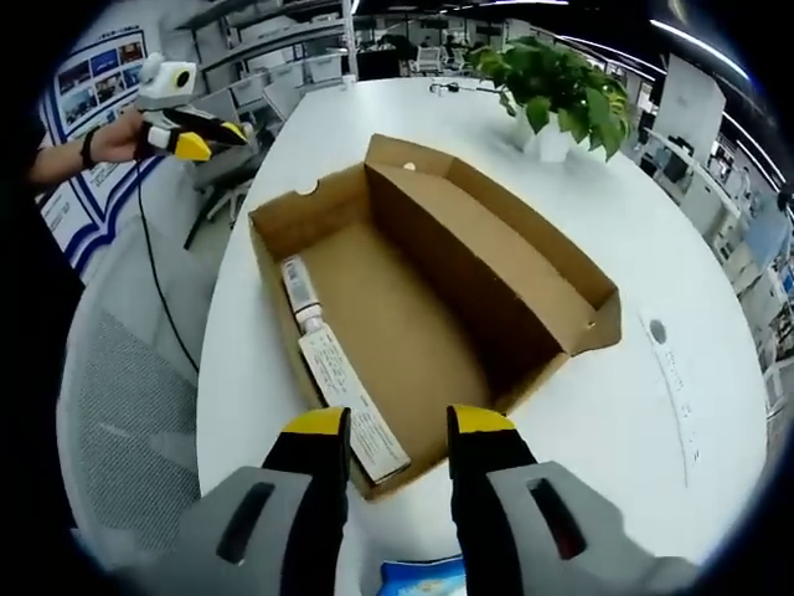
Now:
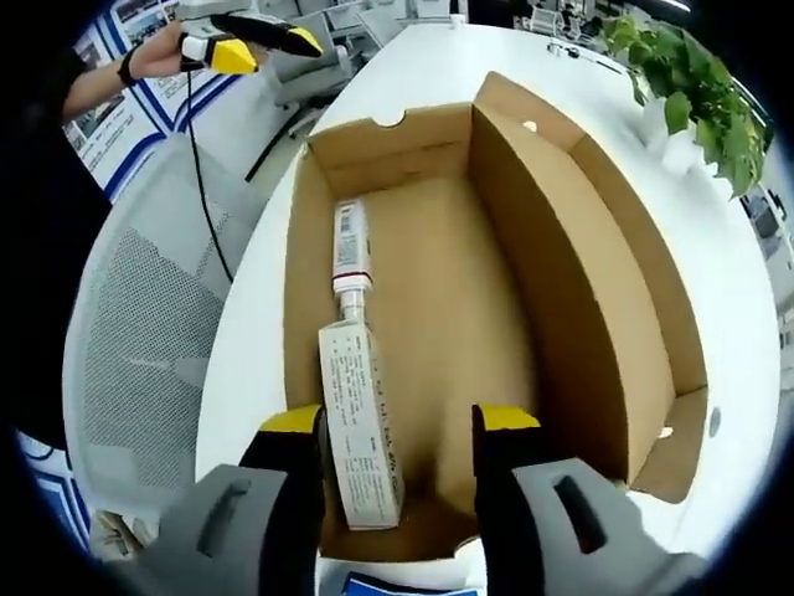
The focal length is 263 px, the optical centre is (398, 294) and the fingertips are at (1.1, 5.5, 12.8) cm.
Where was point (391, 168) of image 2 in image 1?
[316, 225]
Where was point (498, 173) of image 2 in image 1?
[396, 210]
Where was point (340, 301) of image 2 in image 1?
[305, 327]
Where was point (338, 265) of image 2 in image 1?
[295, 302]
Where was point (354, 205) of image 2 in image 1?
[294, 259]
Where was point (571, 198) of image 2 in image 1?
[457, 213]
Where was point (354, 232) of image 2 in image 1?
[301, 278]
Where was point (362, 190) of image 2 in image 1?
[296, 248]
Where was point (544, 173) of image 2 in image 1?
[429, 200]
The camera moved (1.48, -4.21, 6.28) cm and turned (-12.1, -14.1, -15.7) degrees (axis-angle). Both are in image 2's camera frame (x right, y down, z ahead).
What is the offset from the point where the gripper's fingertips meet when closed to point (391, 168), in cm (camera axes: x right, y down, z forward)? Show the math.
Match in image 1: (316, 225)
Lens distortion: too large to triangulate
Estimated depth ≈ 23.1 cm
Right of the camera ≈ -0.6 cm
Down from the camera ≈ -12.1 cm
Offset = (right, down, depth) - fingertips = (-0.6, -12.1, 23.1) - (1.1, 5.5, 12.8) = (-1.7, -17.6, 10.3) cm
Would the fingertips close on that exact spot? no
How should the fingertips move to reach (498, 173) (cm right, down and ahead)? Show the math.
Match in image 1: (396, 210)
Lens distortion: too large to triangulate
Estimated depth ≈ 17.8 cm
Right of the camera ≈ 7.8 cm
Down from the camera ≈ -9.4 cm
Offset = (right, down, depth) - fingertips = (7.8, -9.4, 17.8) - (1.1, 5.5, 12.8) = (6.7, -14.9, 5.0) cm
Would the fingertips close on that exact spot? no
